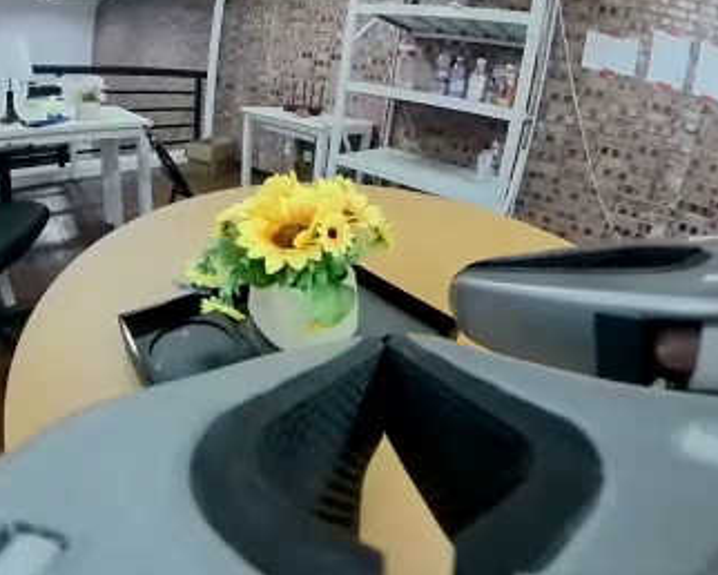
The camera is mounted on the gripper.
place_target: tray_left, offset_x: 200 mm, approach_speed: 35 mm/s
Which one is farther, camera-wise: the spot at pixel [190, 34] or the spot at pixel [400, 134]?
The spot at pixel [190, 34]

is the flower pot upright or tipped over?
The flower pot is upright.

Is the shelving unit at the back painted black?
No, the shelving unit at the back is white.

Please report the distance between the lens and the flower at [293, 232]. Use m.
0.30 m

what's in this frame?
A wrist or gripper camera view over a round wooden-looking table with a pot of yellow artificial-looking flowers on a black tray, gripper jaws in the foreground, and white shelves against a brick-patterned wall behind.

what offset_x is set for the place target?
200 mm

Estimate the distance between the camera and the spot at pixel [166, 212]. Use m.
0.59 m

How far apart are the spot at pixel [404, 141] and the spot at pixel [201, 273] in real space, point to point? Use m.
2.16 m

